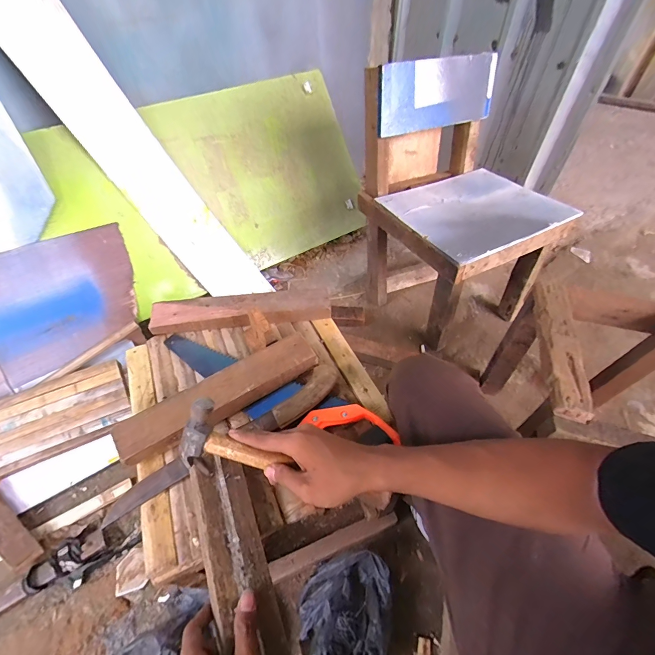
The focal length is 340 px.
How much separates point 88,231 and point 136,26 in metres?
0.616

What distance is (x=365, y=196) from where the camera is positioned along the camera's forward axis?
1.041 metres

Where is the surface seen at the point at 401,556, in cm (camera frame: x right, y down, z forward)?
(17.0, 52.4, 78.7)

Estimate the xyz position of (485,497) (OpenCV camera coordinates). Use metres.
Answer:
(0.161, 0.173, 0.351)

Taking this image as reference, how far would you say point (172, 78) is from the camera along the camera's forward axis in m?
1.146

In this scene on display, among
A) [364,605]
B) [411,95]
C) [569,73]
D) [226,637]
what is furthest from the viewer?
[569,73]

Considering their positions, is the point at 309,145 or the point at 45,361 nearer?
the point at 45,361

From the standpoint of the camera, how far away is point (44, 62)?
90.1 centimetres

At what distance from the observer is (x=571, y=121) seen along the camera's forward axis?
3.512 ft

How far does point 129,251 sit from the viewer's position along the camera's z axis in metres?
1.097

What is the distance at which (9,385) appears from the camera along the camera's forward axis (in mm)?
986

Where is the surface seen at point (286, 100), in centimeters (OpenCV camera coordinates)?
(-14.7, -81.4, 123.7)

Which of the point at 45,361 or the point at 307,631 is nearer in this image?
the point at 307,631

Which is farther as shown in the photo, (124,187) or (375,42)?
(375,42)

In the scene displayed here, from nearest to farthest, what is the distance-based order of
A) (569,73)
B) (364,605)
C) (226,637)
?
(226,637), (364,605), (569,73)

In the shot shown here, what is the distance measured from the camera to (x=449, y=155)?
113.8 cm

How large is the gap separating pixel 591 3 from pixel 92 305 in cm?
156.8

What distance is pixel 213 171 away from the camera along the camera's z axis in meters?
1.163

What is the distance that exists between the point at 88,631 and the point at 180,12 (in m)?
1.615

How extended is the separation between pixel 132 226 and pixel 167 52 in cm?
56.4

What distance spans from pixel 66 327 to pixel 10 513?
0.497 meters

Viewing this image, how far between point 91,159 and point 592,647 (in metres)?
1.422

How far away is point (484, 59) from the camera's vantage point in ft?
2.909
